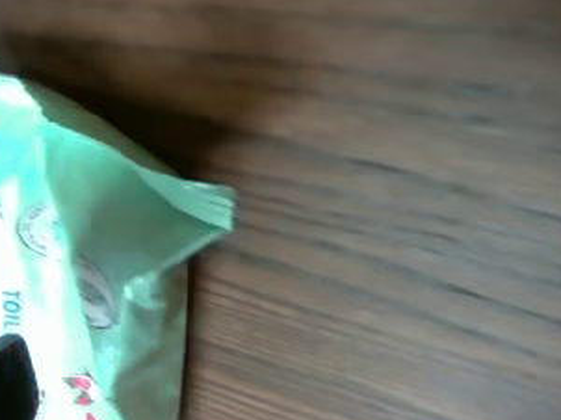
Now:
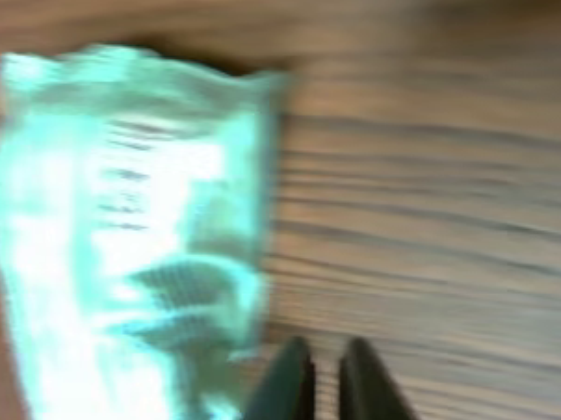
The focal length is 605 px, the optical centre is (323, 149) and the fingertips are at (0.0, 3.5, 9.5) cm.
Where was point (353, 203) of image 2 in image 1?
[281, 232]
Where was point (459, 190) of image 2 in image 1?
[401, 239]
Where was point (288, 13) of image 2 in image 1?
out of view
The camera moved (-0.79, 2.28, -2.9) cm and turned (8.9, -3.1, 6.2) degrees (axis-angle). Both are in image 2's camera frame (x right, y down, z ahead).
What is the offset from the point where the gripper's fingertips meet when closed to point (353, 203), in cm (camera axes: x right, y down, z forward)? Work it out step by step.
Same point in image 1: (281, 232)
Lens distortion: small
Corrected for the turn = (281, 232) rotated by (-8.9, 3.1, -6.2) degrees = (328, 333)
Shift in y = 333 - 203 = 130 px
Pixels from centre = 333 - 149 = 184 px
Depth = (focal length * move down - pixels from centre * move ahead) / shift = (605 * 2.28 - 184 * (-2.9)) / 130 = (1379.4 - (-533.6)) / 130 = 1913 / 130 = 14.7 cm
Right of the camera = (x - centre x) * depth / focal length = (353 - 323) * 14.7 / 605 = 0.7 cm
Down from the camera = (y - centre y) * depth / focal length = (203 - 149) * 14.7 / 605 = 1.3 cm
From the fingertips = (right, down, depth) - fingertips = (0.7, 1.3, 14.7) - (0.0, 3.5, 9.5) = (0.7, -2.2, 5.2) cm
If I closed now, would that point be between the fingertips? no
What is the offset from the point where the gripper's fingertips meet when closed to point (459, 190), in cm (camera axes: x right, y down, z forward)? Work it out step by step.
Same point in image 1: (401, 239)
Lens distortion: small
Corrected for the turn = (401, 239) rotated by (-8.9, 3.1, -6.2) degrees = (453, 328)
Shift in y = 328 - 190 = 138 px
Pixels from centre = 328 - 149 = 179 px
Depth = (focal length * move down - pixels from centre * move ahead) / shift = (605 * 2.28 - 179 * (-2.9)) / 138 = (1379.4 - (-519.1)) / 138 = 1898.5 / 138 = 13.8 cm
Right of the camera = (x - centre x) * depth / focal length = (459 - 323) * 13.8 / 605 = 3.1 cm
Down from the camera = (y - centre y) * depth / focal length = (190 - 149) * 13.8 / 605 = 0.9 cm
From the fingertips = (right, down, depth) - fingertips = (3.1, 0.9, 13.8) - (0.0, 3.5, 9.5) = (3.1, -2.6, 4.3) cm
If I closed now, would that point be between the fingertips? no
